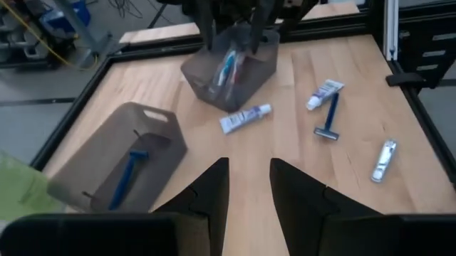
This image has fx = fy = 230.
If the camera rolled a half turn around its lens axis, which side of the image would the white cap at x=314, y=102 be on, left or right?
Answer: left
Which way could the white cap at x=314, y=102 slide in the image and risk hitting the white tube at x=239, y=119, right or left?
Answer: left
